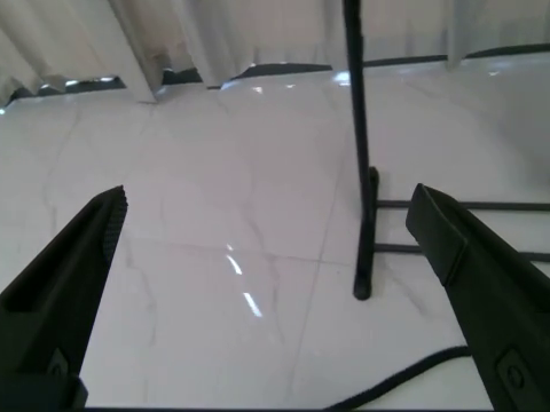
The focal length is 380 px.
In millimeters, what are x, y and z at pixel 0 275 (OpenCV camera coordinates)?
(-928, 235, 1169)

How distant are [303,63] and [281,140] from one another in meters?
0.447

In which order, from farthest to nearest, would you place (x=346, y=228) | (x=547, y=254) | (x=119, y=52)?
(x=119, y=52), (x=346, y=228), (x=547, y=254)

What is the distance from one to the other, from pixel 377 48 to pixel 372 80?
0.132 m

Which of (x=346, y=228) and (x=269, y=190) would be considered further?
(x=269, y=190)

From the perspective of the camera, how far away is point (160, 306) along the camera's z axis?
97.2cm

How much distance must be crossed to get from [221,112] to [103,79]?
31.95 inches

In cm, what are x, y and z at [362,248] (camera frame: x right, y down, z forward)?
(21.2, 10.5, 93.0)

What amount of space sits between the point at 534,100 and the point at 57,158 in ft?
5.929

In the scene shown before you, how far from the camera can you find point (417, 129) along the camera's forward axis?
122.6 centimetres

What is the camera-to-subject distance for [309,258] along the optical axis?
3.251ft

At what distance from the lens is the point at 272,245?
3.417 ft

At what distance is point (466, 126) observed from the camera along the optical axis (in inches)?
46.89

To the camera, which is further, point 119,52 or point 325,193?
point 119,52

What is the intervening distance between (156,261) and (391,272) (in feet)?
2.130

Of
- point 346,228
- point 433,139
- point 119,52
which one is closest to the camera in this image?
point 346,228

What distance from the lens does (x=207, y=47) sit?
5.006 feet

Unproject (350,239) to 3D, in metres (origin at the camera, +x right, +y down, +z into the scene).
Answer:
(0.196, 0.089, 1.005)

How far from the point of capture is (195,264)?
3.435ft

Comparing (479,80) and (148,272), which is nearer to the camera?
(148,272)

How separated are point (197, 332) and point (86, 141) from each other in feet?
3.821

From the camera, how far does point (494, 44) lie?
1.353m

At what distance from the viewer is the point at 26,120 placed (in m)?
1.919
